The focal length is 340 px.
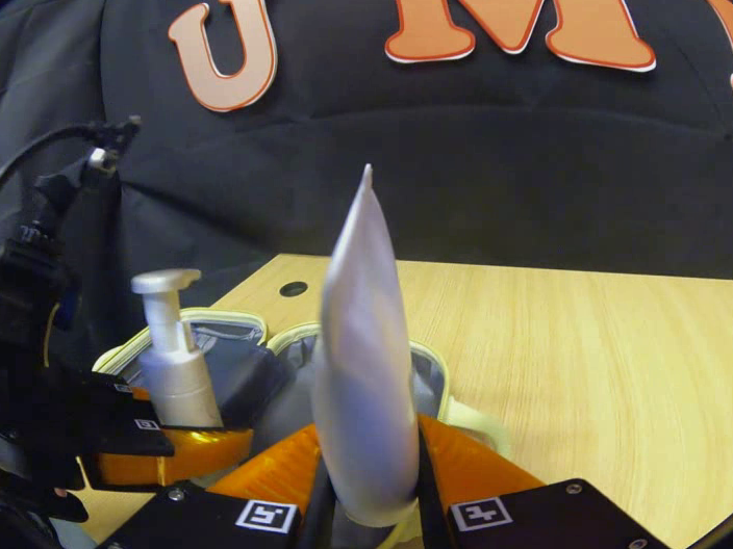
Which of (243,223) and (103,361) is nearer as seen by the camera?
(103,361)

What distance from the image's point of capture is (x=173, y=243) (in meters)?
0.756

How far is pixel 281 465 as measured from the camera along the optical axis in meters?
0.098

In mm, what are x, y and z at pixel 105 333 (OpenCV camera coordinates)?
(-697, 181, 681)

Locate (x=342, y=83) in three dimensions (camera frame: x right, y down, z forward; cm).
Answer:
(-3.6, -31.9, 41.8)

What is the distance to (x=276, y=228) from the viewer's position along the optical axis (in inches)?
25.99

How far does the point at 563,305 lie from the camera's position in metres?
0.426

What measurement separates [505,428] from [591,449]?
98 mm

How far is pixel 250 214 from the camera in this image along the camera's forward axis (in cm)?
65.6

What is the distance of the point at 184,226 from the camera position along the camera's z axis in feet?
2.392

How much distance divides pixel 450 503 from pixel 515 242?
0.497 meters

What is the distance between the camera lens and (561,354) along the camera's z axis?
0.349 metres

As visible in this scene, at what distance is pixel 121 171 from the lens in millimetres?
686

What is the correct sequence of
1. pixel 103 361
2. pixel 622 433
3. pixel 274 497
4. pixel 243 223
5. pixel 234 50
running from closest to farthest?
pixel 274 497 → pixel 622 433 → pixel 103 361 → pixel 234 50 → pixel 243 223

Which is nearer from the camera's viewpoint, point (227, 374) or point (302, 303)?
point (227, 374)

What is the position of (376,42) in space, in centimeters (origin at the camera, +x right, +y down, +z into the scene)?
(1.3, -36.4, 35.5)

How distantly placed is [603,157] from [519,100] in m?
0.146

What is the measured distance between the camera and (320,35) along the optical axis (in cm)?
37.1

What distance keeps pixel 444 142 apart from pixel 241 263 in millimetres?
547

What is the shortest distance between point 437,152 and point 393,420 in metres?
0.442

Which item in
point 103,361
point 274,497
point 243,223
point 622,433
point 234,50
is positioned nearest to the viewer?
point 274,497

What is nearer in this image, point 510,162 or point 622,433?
point 622,433

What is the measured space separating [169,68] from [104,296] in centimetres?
66.0
